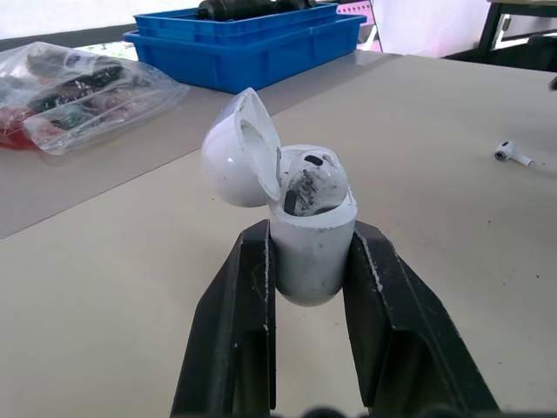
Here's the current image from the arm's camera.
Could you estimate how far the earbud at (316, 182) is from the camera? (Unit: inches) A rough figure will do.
3 in
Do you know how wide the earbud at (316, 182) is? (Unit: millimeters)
14 mm
